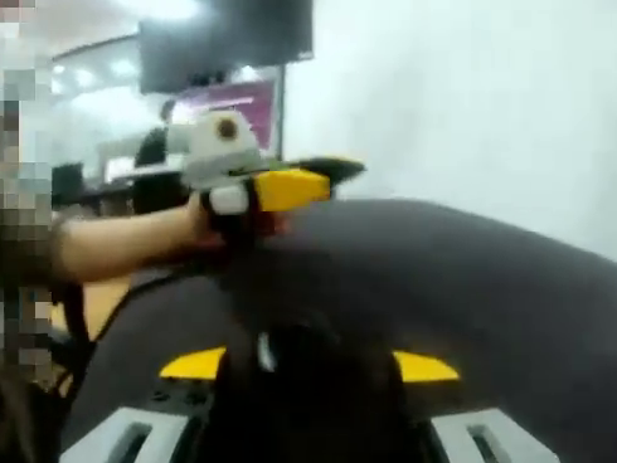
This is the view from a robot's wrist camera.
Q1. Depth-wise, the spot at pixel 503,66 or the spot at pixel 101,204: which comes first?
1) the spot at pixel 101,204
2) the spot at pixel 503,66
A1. 2

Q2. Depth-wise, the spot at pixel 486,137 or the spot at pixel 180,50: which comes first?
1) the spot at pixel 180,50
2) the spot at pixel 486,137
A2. 2

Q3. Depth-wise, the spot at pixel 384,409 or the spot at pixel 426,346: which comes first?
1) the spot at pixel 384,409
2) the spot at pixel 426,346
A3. 1

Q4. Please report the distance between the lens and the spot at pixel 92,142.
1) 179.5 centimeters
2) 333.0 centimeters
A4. 1

